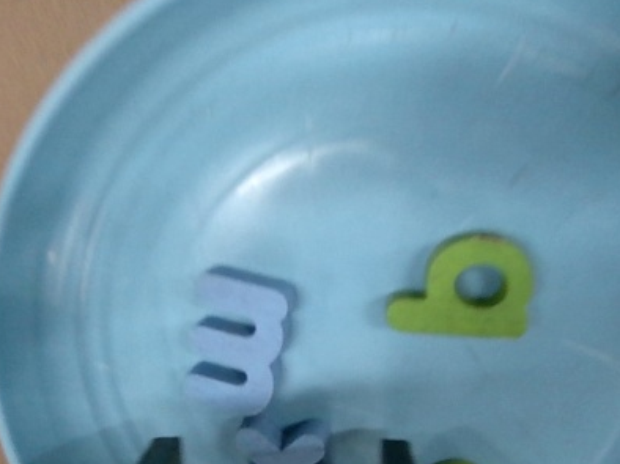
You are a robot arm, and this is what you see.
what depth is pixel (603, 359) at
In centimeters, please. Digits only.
14.7
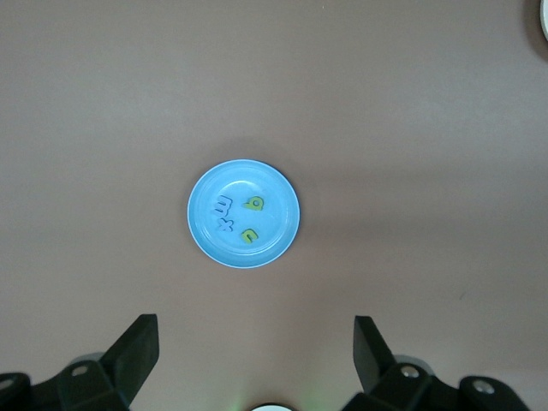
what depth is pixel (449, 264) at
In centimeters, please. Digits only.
64.7
